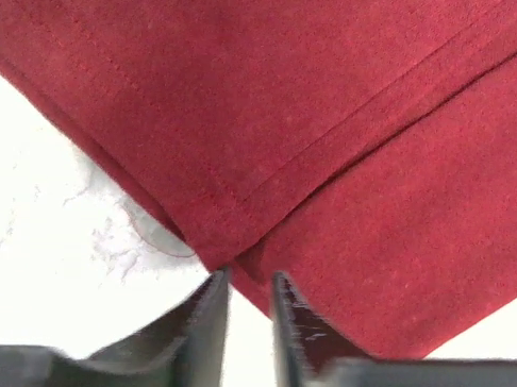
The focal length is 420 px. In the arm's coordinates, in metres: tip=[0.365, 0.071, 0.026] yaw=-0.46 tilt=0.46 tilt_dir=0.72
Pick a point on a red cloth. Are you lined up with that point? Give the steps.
Red cloth: at (387, 137)
Going straight down, the gripper lands at: (245, 260)
Gap right in the picture ~ 0.053 m
Gap up in the picture ~ 0.045 m
Picture right, in the arm's axes = (cos(yaw), sin(yaw)) = (cos(-0.46), sin(-0.46)) = (0.896, -0.444)
Picture up, in the arm's axes = (-sin(yaw), cos(yaw)) = (0.444, 0.896)
Move = gap right * picture right + gap up * picture up = 0.053 * (0.896, -0.444) + 0.045 * (0.444, 0.896) = (0.067, 0.017) m
New position = tip + move = (0.365, 0.071) + (0.067, 0.017) = (0.432, 0.088) m
Length of the move = sqrt(0.067**2 + 0.017**2) = 0.069 m
Lined up (within 0.02 m)? 0.069 >= 0.02, so no
